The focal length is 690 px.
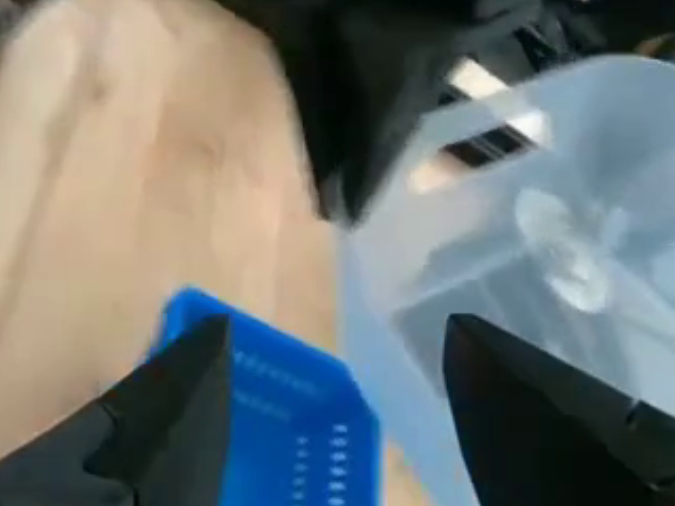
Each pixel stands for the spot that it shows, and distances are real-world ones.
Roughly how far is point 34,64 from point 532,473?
36.6 centimetres

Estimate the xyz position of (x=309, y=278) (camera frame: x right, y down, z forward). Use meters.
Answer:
(-0.018, 0.016, 0.431)

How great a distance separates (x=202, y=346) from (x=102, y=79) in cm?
34.7

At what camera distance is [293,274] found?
42.3 cm

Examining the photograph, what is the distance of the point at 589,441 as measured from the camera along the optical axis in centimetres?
7.0

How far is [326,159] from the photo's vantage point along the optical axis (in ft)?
0.629

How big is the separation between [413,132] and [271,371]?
0.162 metres

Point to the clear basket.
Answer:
(650,265)

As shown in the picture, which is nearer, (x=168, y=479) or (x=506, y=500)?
(x=168, y=479)

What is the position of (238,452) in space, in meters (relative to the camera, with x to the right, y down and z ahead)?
(-0.049, 0.096, 0.334)

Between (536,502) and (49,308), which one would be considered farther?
(49,308)

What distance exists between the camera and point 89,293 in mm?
323

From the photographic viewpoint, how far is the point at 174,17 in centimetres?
46.5

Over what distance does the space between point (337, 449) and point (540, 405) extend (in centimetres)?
25.8

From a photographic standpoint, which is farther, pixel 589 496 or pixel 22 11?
pixel 22 11

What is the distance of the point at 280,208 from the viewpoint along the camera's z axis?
1.458ft

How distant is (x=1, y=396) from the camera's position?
0.273 meters

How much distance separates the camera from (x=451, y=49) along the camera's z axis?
162 mm
